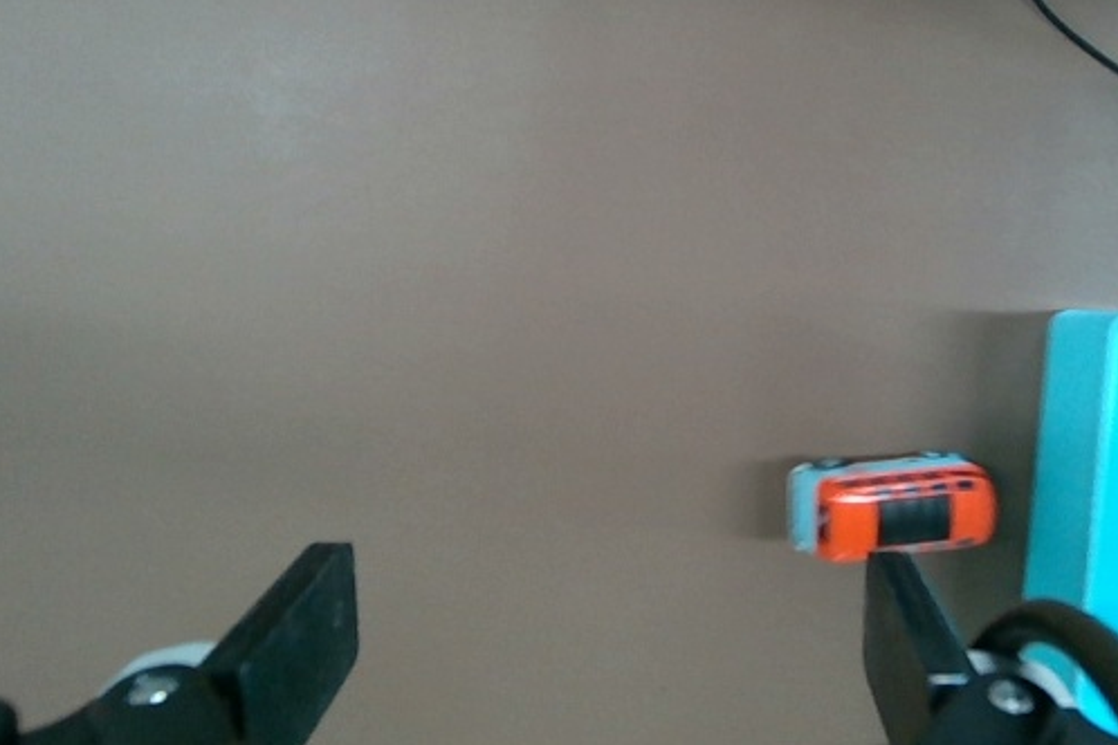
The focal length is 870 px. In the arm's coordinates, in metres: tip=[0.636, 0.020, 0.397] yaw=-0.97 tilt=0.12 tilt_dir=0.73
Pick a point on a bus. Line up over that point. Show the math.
Bus: at (894, 508)
Where the gripper would land: (662, 343)
Offset right in the image ≈ 0.135 m
Offset up in the image ≈ -0.089 m
Image right, in the arm's axes = (cos(yaw), sin(yaw)) = (cos(-0.97), sin(-0.97)) = (0.565, -0.825)
Image up, in the arm's axes = (-sin(yaw), cos(yaw)) = (0.825, 0.565)
Move = offset right * image right + offset up * image up = 0.135 * (0.565, -0.825) + (-0.089) * (0.825, 0.565) = (0.003, -0.162) m
Target = tip + move = (0.636, 0.020) + (0.003, -0.162) = (0.639, -0.142) m
Distance to move = sqrt(0.003^2 + (-0.162)^2) = 0.162 m
Lined up to begin with (within 0.02 m)? 0.162 >= 0.02, so no
